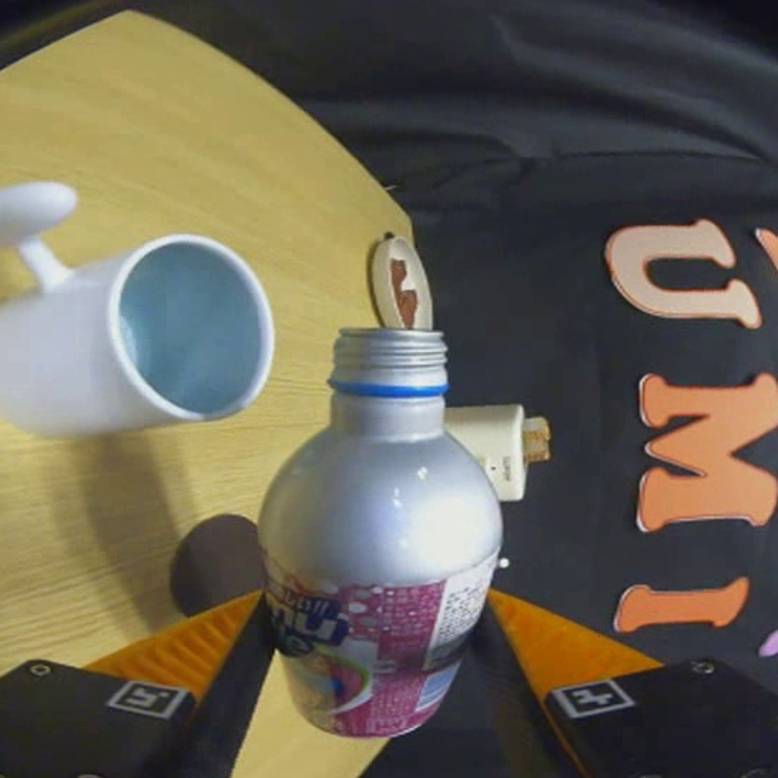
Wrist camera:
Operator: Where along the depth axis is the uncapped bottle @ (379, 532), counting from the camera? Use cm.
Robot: Close to 9.3 cm.
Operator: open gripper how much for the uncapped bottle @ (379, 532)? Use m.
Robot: Close to 0.056 m.
